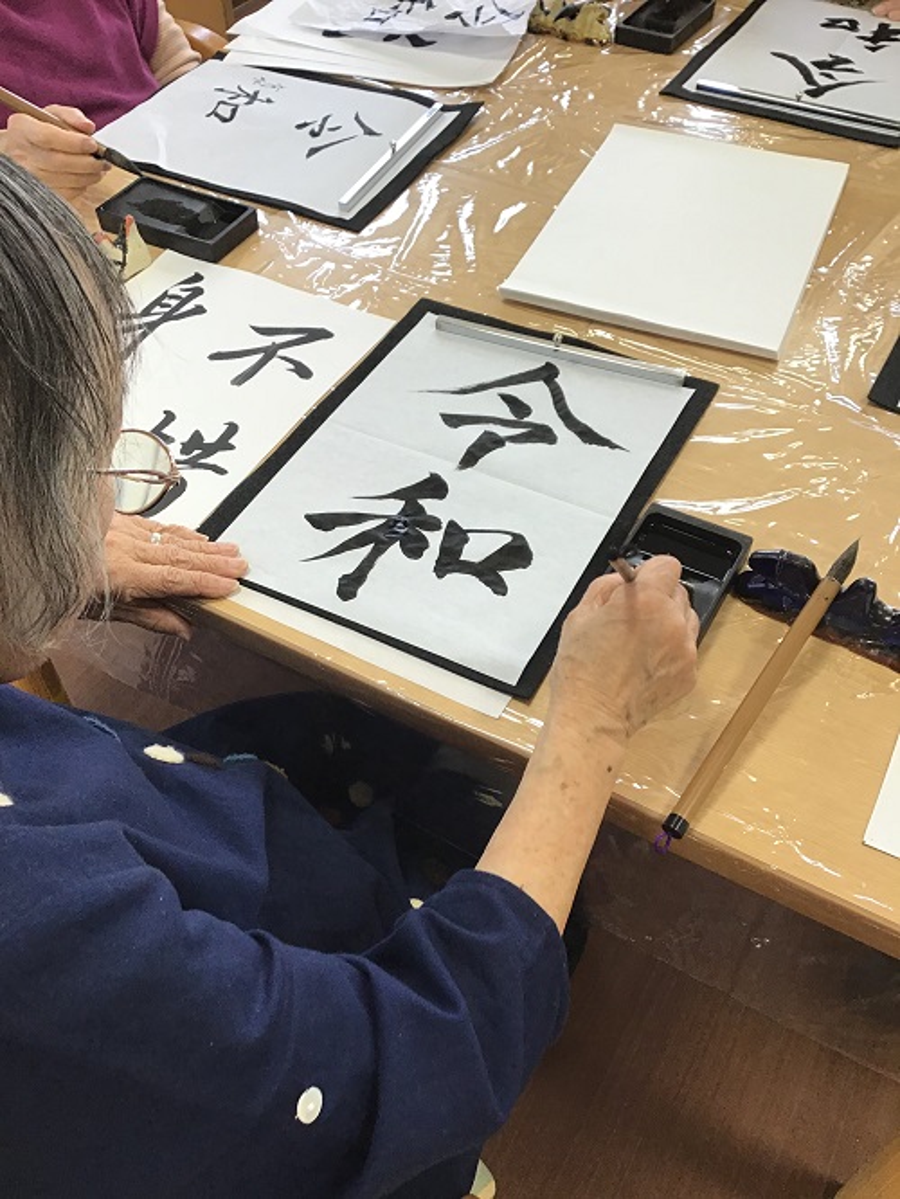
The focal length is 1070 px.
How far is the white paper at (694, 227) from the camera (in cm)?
101.4
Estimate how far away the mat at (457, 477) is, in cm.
80.2
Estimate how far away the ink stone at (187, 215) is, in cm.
103.7
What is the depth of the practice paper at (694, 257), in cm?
101.4
